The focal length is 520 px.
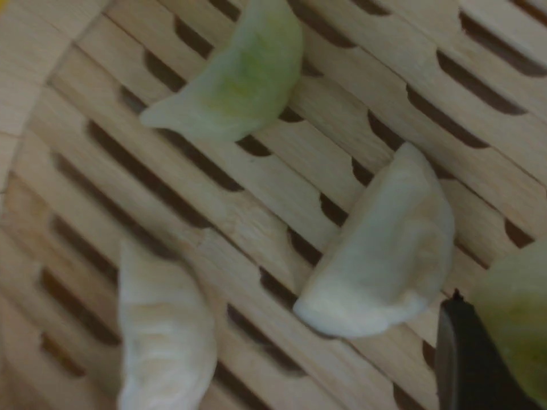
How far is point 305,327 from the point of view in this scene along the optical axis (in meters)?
0.157

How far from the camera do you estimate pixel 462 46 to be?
15.8 centimetres

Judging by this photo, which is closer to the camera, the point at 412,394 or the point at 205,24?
the point at 412,394

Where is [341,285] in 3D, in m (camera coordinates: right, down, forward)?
(0.019, 0.022, 0.143)

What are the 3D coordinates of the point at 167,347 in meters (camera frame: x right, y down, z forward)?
(-0.030, 0.040, 0.147)

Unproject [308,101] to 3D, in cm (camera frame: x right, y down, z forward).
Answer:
(1.1, -3.3, 16.5)

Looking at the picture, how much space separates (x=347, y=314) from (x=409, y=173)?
0.143 ft

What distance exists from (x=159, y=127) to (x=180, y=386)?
0.081 m

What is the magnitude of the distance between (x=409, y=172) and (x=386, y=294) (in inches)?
1.38

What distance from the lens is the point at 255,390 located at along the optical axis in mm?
158

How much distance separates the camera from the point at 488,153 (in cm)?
15.3

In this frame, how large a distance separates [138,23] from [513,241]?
138mm

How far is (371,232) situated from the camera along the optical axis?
0.143 meters

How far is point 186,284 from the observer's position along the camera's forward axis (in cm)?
15.9

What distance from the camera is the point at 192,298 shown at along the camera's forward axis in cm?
15.8

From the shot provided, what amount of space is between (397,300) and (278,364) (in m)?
0.043

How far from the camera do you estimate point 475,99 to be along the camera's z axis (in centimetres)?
15.5

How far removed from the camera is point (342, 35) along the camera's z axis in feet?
0.540

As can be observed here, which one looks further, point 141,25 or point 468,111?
point 141,25

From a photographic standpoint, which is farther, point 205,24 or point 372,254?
point 205,24

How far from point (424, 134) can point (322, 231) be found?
4.4 cm
